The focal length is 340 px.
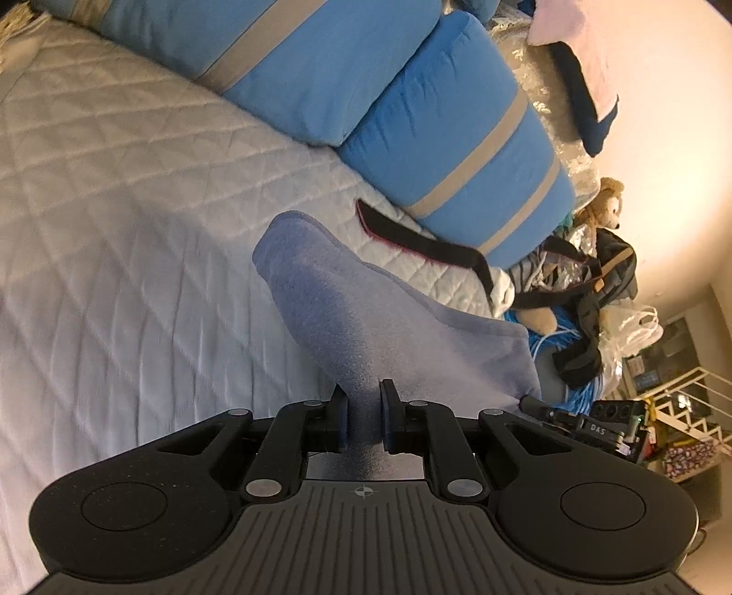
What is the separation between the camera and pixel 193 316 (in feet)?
0.736

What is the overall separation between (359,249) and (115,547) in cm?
42.3

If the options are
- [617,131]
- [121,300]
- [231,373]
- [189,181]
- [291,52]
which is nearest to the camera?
[121,300]

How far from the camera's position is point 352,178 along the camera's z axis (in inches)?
18.91

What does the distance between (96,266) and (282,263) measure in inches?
5.41

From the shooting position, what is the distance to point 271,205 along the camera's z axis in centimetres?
33.3

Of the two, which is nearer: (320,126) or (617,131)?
(320,126)

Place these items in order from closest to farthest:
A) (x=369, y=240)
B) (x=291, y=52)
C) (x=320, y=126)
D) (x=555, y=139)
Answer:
(x=291, y=52), (x=320, y=126), (x=369, y=240), (x=555, y=139)

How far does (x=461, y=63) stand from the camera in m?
0.391

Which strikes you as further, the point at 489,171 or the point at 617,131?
the point at 617,131

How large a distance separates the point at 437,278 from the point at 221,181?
1.349ft

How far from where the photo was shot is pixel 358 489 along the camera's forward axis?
6.3cm

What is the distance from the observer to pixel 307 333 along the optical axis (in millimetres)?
147

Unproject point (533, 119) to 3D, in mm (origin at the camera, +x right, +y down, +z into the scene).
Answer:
(324, -363, 515)

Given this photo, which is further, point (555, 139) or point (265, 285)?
point (555, 139)

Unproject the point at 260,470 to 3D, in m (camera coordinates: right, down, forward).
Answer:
(-0.022, 0.034, 0.066)

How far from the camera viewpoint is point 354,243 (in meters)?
0.435

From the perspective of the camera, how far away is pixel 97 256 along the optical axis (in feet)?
0.584

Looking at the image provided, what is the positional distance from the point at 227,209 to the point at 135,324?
0.145 meters

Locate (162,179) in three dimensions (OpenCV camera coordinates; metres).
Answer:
(-0.172, -0.113, 0.242)

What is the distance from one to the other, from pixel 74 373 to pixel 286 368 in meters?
0.164

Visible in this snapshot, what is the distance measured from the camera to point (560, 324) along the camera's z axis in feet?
2.720

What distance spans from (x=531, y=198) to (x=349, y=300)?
65.6 centimetres
